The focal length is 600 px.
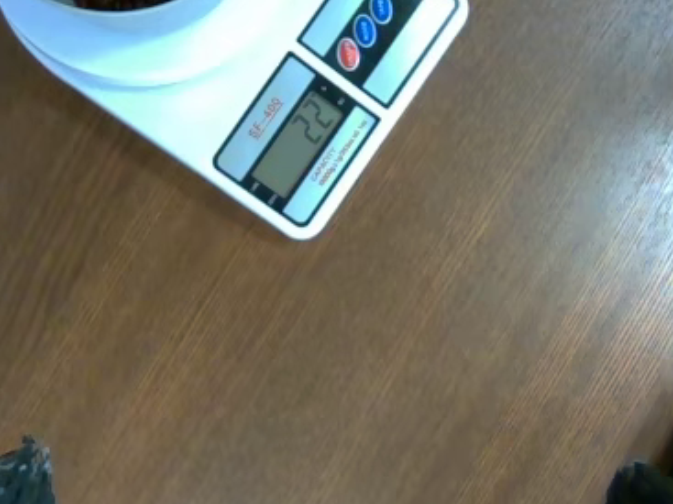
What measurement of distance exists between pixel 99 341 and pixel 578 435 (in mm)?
255

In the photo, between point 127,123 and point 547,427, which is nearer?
point 127,123

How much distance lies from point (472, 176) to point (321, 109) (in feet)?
0.285

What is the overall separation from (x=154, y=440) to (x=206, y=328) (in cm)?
6.3

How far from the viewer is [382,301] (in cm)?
31.0

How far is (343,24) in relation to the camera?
298mm

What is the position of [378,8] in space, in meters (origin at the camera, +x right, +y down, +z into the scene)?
(0.021, -0.121, 0.301)

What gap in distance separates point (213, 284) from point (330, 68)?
0.124 meters

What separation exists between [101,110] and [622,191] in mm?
278

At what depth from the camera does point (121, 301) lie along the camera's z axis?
30.5 centimetres

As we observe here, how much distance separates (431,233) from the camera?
314 mm

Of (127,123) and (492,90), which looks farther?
(492,90)

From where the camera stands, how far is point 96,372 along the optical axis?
30.2cm

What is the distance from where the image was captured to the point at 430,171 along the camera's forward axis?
0.316m

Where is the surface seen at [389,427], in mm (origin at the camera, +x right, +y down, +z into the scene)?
(28, 92, 306)

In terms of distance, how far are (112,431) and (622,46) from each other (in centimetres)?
33.8

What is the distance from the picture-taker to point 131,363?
0.993 ft

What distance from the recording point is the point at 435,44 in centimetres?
30.5

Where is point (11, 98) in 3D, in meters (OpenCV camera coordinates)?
(-0.168, -0.079, 0.310)

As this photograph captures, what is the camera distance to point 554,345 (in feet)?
1.027
